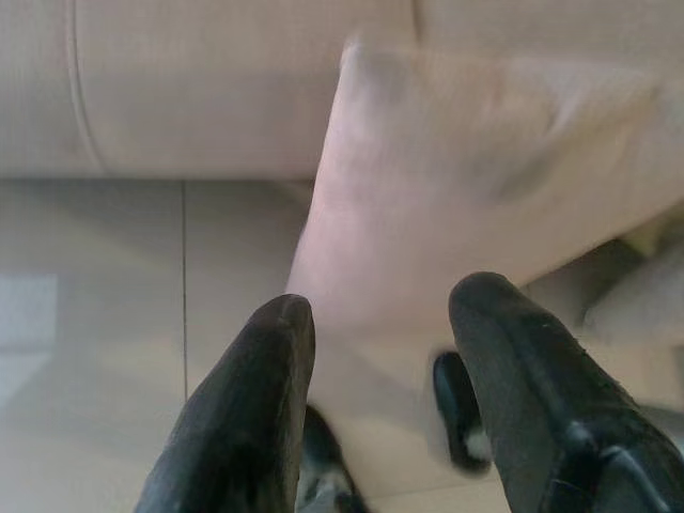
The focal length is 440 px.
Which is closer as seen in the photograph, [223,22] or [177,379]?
[223,22]

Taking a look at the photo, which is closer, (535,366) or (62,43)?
(535,366)

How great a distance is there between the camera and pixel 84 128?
0.326 metres

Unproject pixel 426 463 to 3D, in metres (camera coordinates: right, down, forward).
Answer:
(0.125, 0.322, 0.682)

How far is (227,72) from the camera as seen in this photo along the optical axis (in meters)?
0.295

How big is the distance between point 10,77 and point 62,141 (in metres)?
0.057

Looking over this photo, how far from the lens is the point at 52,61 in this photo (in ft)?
0.942

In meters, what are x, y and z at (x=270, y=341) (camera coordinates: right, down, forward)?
(-0.012, 0.014, 0.072)

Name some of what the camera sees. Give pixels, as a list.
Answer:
- pillow (449, 204)

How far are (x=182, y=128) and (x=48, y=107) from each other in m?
0.092

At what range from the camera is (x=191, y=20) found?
282 millimetres

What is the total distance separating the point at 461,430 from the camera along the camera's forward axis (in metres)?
0.667

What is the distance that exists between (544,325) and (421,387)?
651 mm

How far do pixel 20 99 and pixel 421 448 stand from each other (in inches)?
25.80

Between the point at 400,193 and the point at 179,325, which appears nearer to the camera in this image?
the point at 400,193

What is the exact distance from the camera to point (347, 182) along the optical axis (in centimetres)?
24.8

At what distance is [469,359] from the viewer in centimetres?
9.1

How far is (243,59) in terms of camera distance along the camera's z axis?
0.956ft
